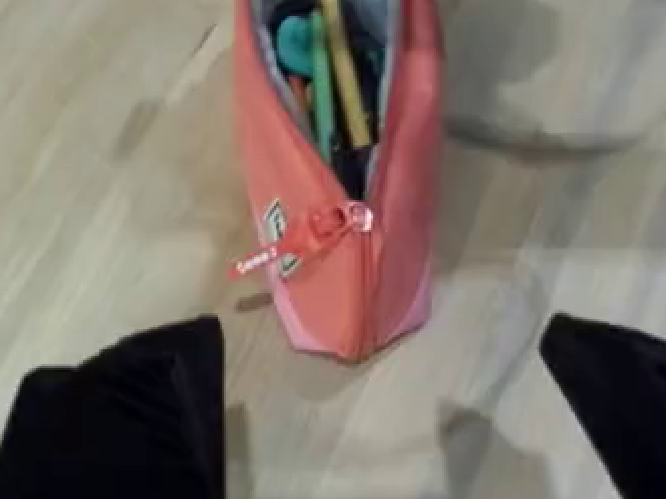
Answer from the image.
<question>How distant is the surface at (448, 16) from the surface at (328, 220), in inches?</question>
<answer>8.5</answer>
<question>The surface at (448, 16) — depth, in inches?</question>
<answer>18.7</answer>
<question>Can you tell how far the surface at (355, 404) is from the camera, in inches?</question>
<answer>14.9</answer>
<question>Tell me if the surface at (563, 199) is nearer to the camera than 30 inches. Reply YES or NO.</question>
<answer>YES</answer>
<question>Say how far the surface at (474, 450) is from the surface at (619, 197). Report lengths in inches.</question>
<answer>6.6</answer>
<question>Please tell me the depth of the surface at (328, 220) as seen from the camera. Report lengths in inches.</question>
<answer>12.7</answer>
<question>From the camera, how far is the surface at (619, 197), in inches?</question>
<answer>17.0</answer>
